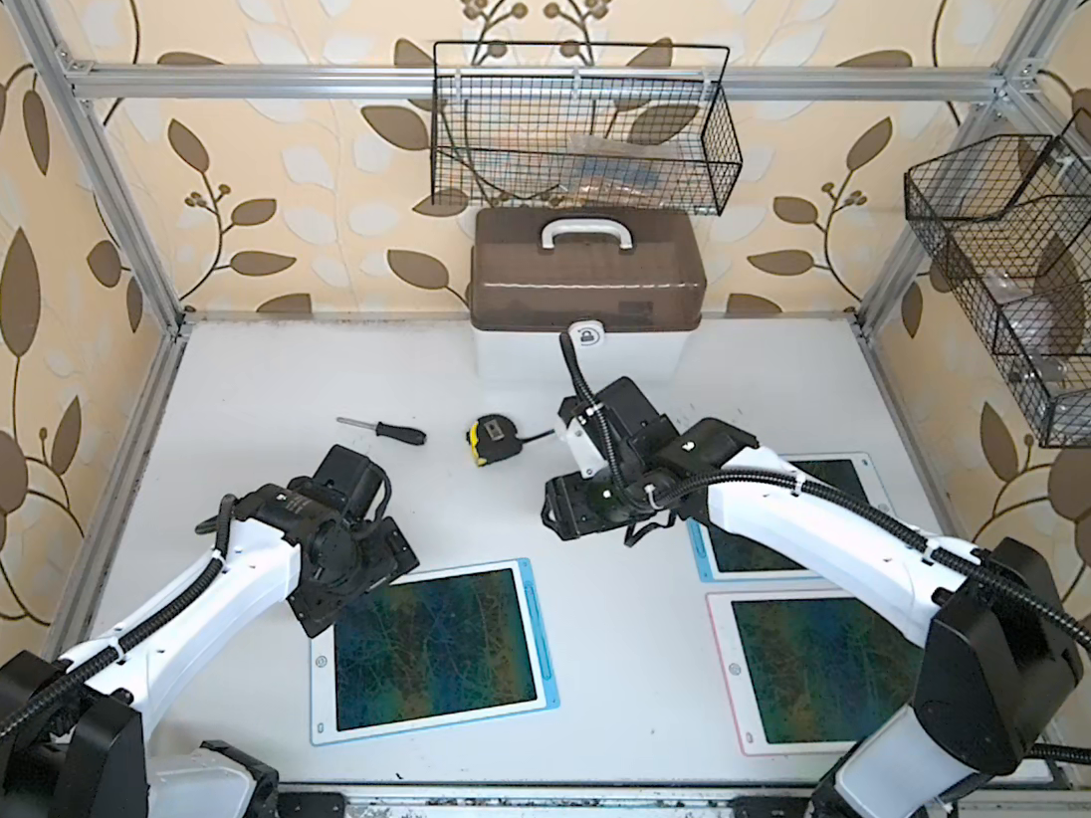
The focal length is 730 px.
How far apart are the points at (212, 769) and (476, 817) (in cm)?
30.1
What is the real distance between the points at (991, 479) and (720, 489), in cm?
64.9
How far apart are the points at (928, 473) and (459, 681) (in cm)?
76.6
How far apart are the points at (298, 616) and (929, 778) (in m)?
0.576
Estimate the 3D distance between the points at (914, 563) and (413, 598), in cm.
59.5
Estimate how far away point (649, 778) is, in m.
0.796
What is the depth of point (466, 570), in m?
0.944
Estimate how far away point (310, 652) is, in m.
0.880
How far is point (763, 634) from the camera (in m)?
0.893
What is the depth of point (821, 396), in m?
1.148
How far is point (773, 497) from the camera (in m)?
0.551
